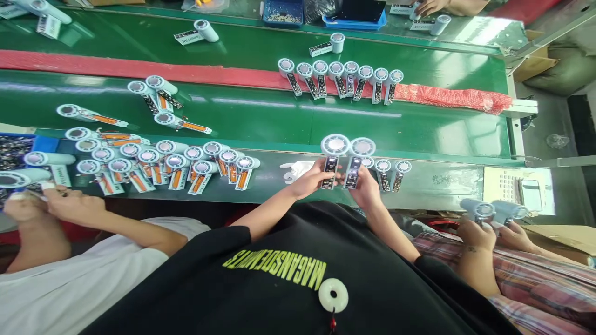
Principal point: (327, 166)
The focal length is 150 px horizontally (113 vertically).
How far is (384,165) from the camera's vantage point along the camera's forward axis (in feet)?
1.68

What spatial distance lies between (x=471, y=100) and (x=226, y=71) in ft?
3.39

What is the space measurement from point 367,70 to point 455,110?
48.3 cm

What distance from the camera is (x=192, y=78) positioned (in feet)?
1.82

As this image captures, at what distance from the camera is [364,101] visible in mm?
633

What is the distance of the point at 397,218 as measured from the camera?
1.05 meters

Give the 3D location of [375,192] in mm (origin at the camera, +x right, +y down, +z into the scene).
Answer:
(101, 72, 308)

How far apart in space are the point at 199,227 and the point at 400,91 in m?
1.16

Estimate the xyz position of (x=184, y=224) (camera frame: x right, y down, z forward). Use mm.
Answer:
(-634, 337, 646)

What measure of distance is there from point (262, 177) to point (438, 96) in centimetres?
85.6

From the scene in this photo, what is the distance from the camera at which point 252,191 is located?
0.54 m

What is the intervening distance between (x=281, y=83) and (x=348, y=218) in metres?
0.68

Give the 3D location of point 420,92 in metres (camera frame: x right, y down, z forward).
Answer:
(0.395, -0.419, 0.622)

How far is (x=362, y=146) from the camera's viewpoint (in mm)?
317

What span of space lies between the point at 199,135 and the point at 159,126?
12.9 cm

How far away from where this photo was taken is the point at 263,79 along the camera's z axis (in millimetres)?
567

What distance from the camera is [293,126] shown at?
57.4 cm

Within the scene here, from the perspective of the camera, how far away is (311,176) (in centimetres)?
28.4
